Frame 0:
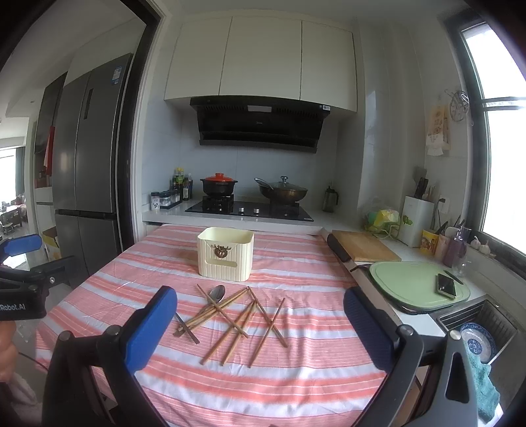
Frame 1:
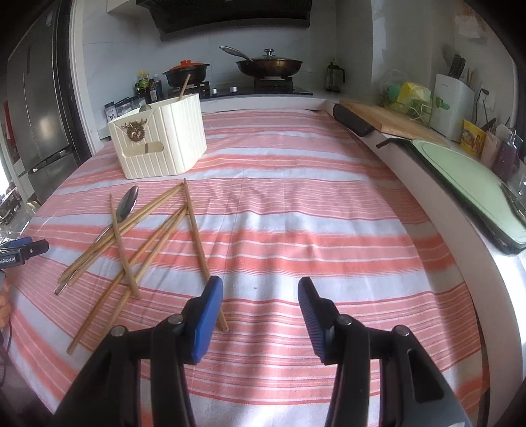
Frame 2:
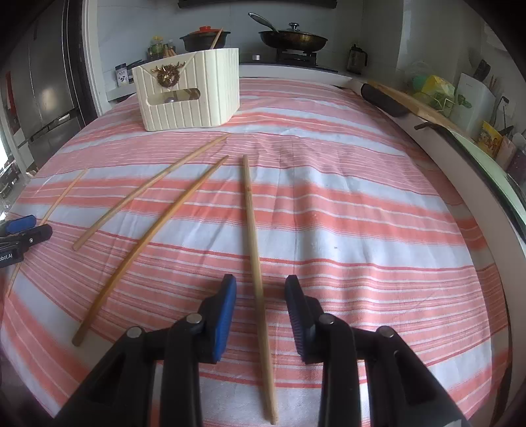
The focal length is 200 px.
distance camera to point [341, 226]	155 mm
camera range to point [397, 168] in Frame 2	221 mm
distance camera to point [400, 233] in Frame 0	893 mm
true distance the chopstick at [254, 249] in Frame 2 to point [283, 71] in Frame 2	701 mm
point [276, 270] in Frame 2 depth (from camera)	132 mm
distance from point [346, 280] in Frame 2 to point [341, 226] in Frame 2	49 mm
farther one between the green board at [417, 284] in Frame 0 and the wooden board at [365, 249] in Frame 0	The wooden board
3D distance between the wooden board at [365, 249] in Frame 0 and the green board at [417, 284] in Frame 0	271 mm
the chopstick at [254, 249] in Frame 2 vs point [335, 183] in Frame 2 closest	The chopstick at [254, 249] in Frame 2
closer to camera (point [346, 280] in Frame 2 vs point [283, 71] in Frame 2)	Point [346, 280] in Frame 2
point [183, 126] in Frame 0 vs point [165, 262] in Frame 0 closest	Point [165, 262] in Frame 0
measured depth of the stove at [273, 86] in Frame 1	773 mm
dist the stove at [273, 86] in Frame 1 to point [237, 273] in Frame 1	921 mm
